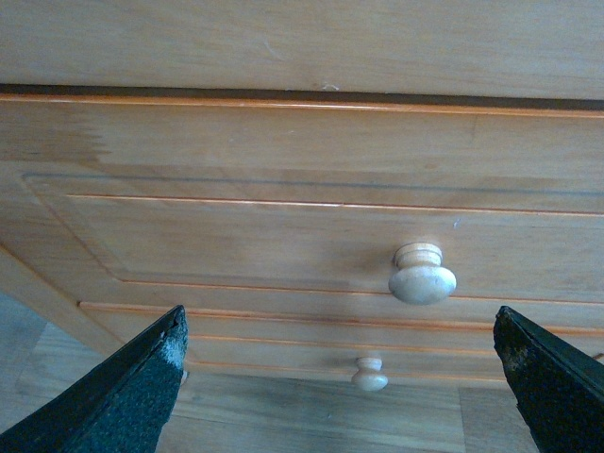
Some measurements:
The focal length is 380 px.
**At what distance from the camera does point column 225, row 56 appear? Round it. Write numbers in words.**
Nine centimetres

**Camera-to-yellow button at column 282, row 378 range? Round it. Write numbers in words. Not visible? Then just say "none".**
none

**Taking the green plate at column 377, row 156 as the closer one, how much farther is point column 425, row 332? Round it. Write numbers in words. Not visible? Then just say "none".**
none

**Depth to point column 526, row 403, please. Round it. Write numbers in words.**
Nine centimetres

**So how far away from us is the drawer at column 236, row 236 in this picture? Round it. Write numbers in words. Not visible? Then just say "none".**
Fifteen centimetres

